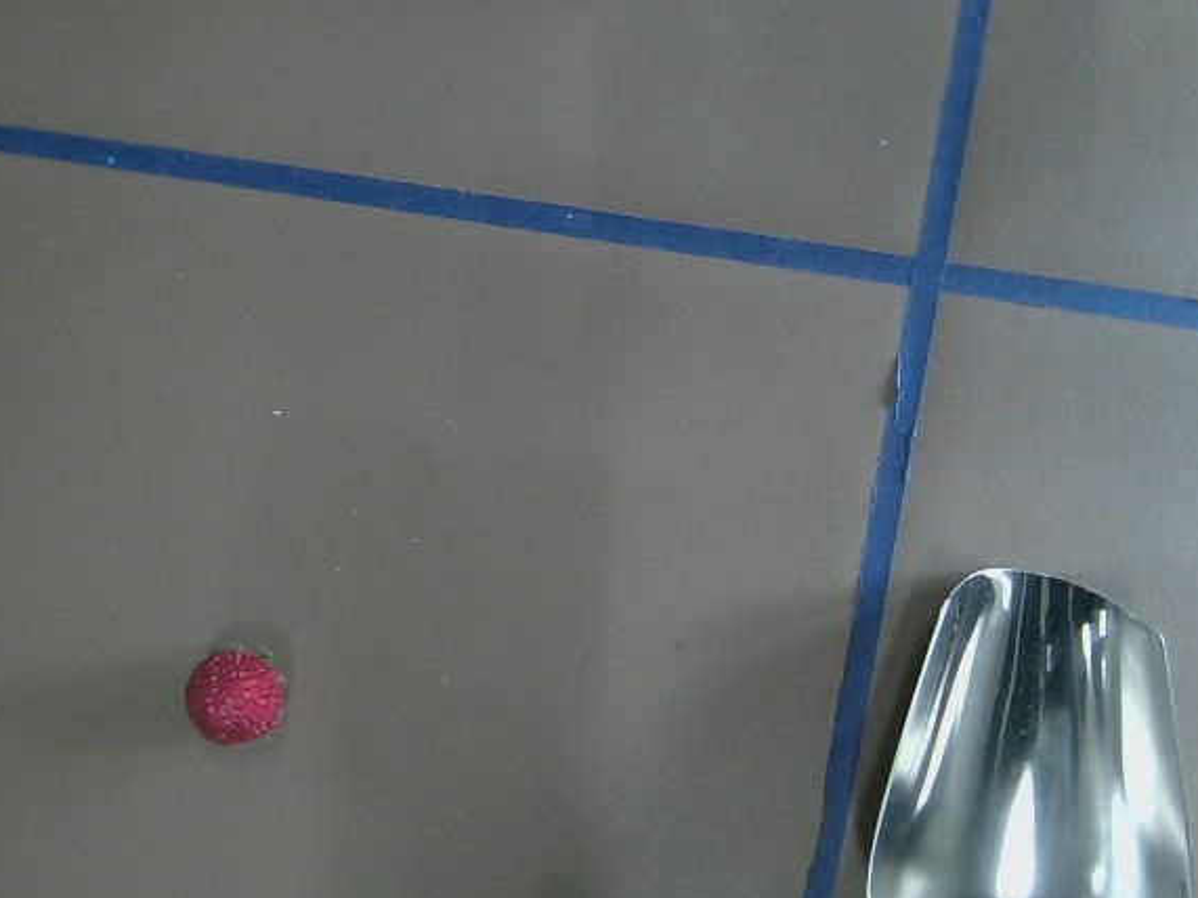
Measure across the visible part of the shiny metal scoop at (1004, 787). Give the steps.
Real size ≈ 9.5 cm
Opposite edges: (886, 787), (1182, 787)
Size in pixels = 1182 - 886 = 296 px
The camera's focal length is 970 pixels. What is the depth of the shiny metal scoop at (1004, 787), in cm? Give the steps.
Depth = focal length * real size / size in pixels = 970 * 9.5 / 296 = 31.1 cm
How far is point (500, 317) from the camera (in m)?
0.336
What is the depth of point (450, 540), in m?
0.338
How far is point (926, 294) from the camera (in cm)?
32.8
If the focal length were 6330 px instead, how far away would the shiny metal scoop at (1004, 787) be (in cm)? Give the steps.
Depth = focal length * real size / size in pixels = 6330 * 9.5 / 296 = 203.2 cm
